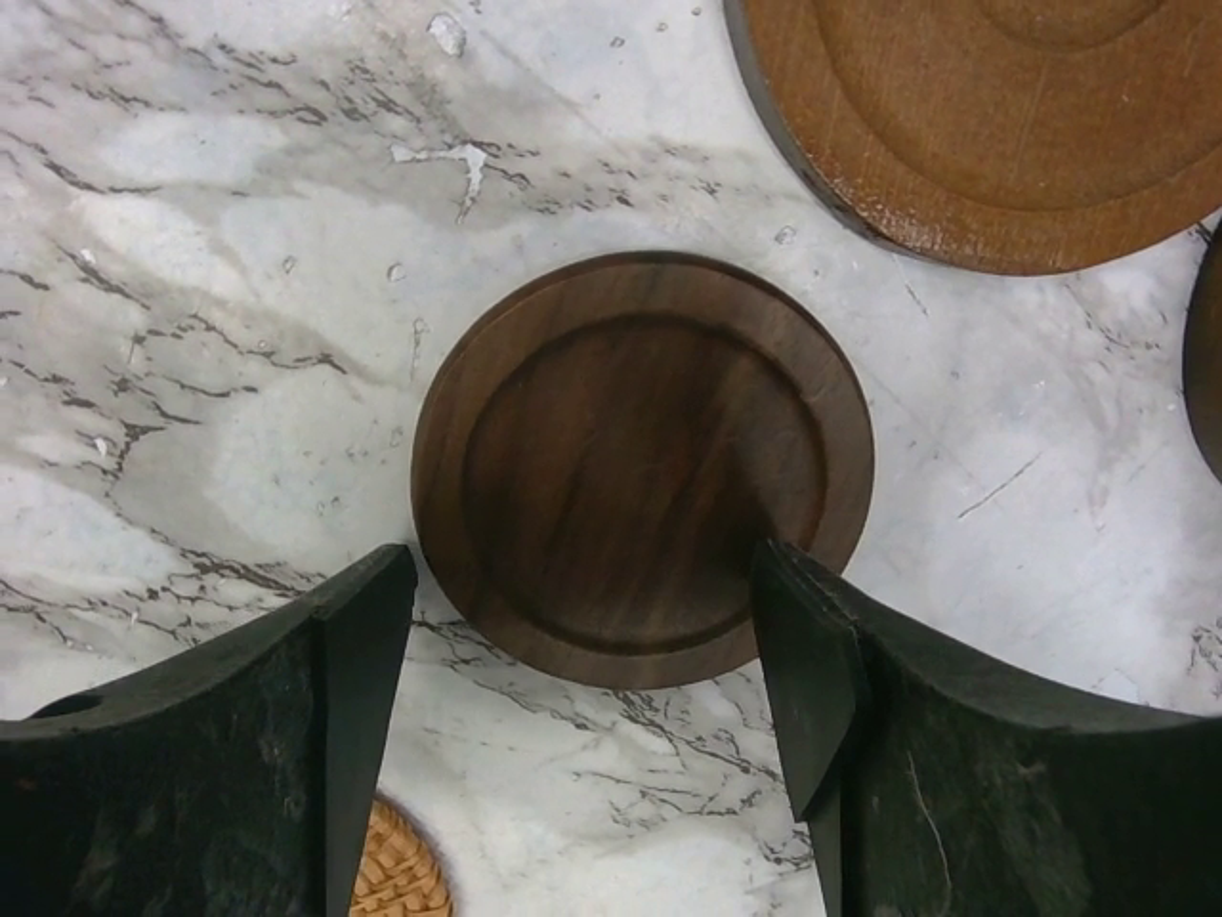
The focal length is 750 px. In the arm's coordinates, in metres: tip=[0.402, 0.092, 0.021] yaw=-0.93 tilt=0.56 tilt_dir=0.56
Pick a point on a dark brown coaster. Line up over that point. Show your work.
Dark brown coaster: pixel (642, 467)
Where the gripper would land: (580, 554)
Offset right in the image ≈ 0.012 m
Offset up in the image ≈ 0.019 m
Image right, in the arm's axes = (cos(yaw), sin(yaw)) = (cos(-0.93), sin(-0.93)) = (0.598, -0.802)
Image up, in the arm's axes = (-sin(yaw), cos(yaw)) = (0.802, 0.598)
Move = offset right · image right + offset up · image up = 0.012 · (0.598, -0.802) + 0.019 · (0.802, 0.598) = (0.022, 0.002) m
New position = tip + move = (0.402, 0.092) + (0.022, 0.002) = (0.424, 0.094) m
Length of the move = √(0.022² + 0.002²) = 0.022 m
Lined up to begin with (within 0.02 m)? 0.022 ≥ 0.02, so no
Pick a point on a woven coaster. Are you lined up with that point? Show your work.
Woven coaster: pixel (392, 870)
Where the gripper would land: (580, 554)
Offset right in the image ≈ -0.045 m
Offset up in the image ≈ -0.080 m
Image right, in the arm's axes = (cos(yaw), sin(yaw)) = (cos(-0.93), sin(-0.93)) = (0.598, -0.802)
Image up, in the arm's axes = (-sin(yaw), cos(yaw)) = (0.802, 0.598)
Move = offset right · image right + offset up · image up = -0.045 · (0.598, -0.802) + (-0.080) · (0.802, 0.598) = (-0.091, -0.012) m
New position = tip + move = (0.402, 0.092) + (-0.091, -0.012) = (0.311, 0.080) m
Length of the move = √((-0.091)² + (-0.012)²) = 0.092 m
Lined up (within 0.02 m)? 0.092 ≥ 0.02, so no
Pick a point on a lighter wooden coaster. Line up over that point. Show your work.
Lighter wooden coaster: pixel (993, 115)
Where the gripper would land: (580, 554)
Offset right in the image ≈ 0.068 m
Offset up in the image ≈ 0.080 m
Image right, in the arm's axes = (cos(yaw), sin(yaw)) = (cos(-0.93), sin(-0.93)) = (0.598, -0.802)
Image up, in the arm's axes = (-sin(yaw), cos(yaw)) = (0.802, 0.598)
Move = offset right · image right + offset up · image up = 0.068 · (0.598, -0.802) + 0.080 · (0.802, 0.598) = (0.105, -0.007) m
New position = tip + move = (0.402, 0.092) + (0.105, -0.007) = (0.507, 0.085) m
Length of the move = √(0.105² + (-0.007)²) = 0.105 m
Lined up to begin with (within 0.02 m)? 0.105 ≥ 0.02, so no
